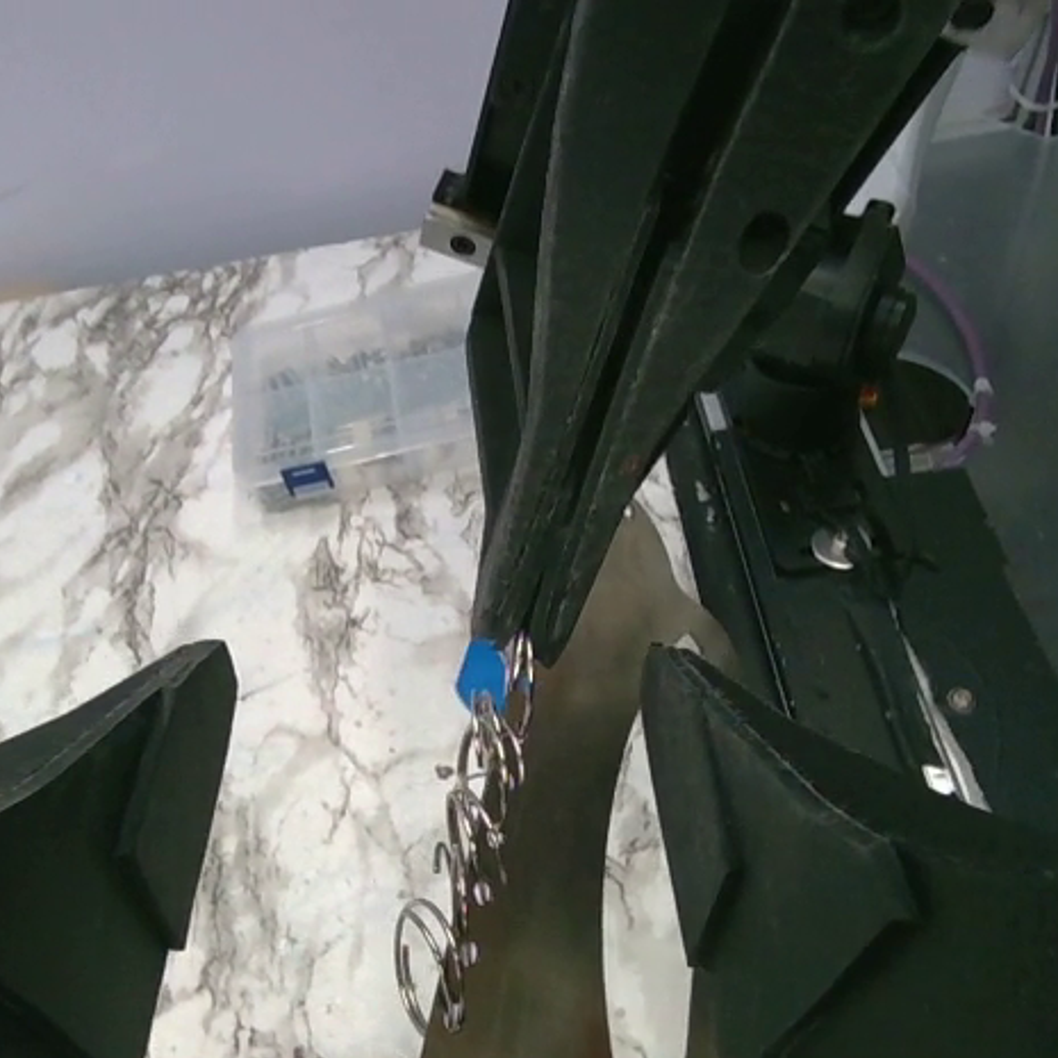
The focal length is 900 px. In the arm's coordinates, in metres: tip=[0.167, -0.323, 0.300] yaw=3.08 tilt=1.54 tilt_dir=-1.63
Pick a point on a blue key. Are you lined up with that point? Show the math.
Blue key: pixel (481, 674)
Going straight down, the gripper lands at: (457, 719)
Gap right in the picture ≈ 0.004 m
Gap up in the picture ≈ 0.008 m
Picture right, in the arm's axes = (cos(yaw), sin(yaw)) = (cos(3.08), sin(3.08)) = (-0.998, 0.062)
Picture up, in the arm's axes = (-sin(yaw), cos(yaw)) = (-0.062, -0.998)
Move = gap right · picture right + gap up · picture up = 0.004 · (-0.998, 0.062) + 0.008 · (-0.062, -0.998) = (-0.004, -0.008) m
Goal = tip + move = (0.167, -0.323) + (-0.004, -0.008) = (0.163, -0.331) m
Distance to move = √((-0.004)² + (-0.008)²) = 0.009 m
Lined up (within 0.02 m)? 0.009 < 0.02, so yes
